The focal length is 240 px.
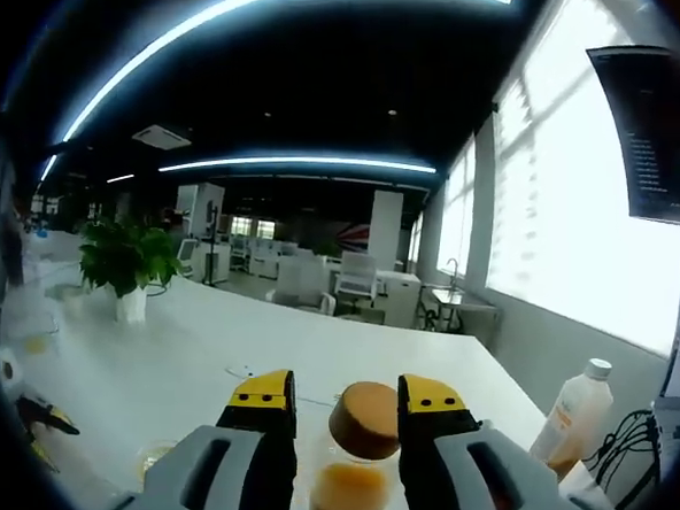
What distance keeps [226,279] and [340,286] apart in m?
2.76

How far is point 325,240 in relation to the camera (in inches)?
206.96

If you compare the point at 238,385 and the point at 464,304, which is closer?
the point at 238,385

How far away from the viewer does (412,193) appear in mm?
5201

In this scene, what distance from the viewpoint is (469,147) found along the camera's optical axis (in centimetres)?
276.4

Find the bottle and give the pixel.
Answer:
(356,455)

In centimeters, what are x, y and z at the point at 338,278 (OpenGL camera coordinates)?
(-2.0, -27.9, -287.2)

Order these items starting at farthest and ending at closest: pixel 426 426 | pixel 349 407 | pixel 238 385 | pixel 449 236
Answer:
pixel 449 236, pixel 238 385, pixel 349 407, pixel 426 426

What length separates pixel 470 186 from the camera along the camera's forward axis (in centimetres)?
268.1

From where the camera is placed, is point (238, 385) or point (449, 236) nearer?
point (238, 385)

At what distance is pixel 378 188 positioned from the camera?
17.345 feet

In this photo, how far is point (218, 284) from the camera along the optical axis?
406.0 centimetres

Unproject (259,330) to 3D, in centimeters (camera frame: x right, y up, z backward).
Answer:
(-27.4, -25.1, -75.8)

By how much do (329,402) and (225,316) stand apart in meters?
0.57

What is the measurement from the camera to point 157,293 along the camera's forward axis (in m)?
0.87

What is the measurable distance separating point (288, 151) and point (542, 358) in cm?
426.3

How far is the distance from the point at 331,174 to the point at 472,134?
2.99 m

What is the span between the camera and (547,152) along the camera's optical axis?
97.2cm
